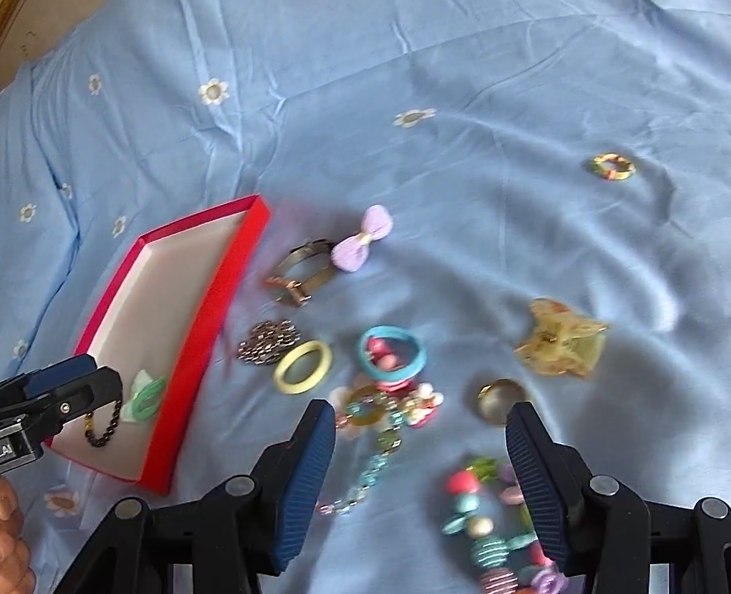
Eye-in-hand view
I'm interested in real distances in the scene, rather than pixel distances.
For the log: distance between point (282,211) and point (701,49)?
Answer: 0.482 metres.
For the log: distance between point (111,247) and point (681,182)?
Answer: 0.796 metres.
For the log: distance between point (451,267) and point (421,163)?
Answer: 0.130 metres.
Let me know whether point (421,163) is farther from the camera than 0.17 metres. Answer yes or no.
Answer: Yes.
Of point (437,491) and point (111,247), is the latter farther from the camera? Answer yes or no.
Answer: Yes.
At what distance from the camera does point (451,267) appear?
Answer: 0.235 metres.
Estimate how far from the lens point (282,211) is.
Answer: 0.387 metres.
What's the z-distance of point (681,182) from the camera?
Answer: 0.192 metres.
